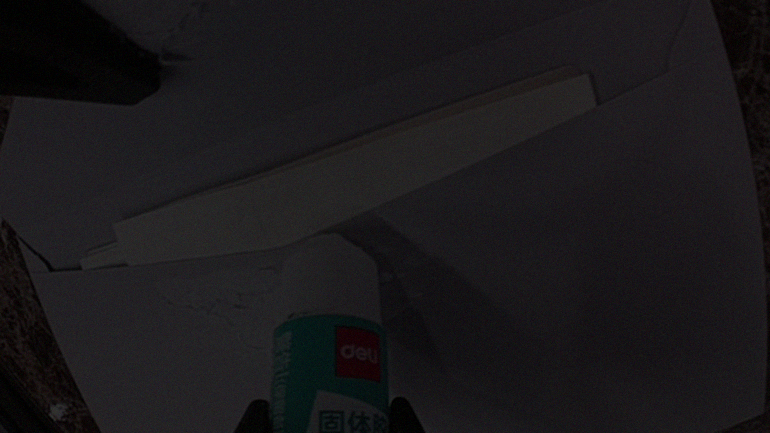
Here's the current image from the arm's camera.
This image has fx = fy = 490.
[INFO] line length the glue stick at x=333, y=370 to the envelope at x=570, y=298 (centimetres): 6
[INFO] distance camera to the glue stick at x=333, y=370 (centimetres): 8
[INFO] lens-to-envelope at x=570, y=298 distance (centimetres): 10
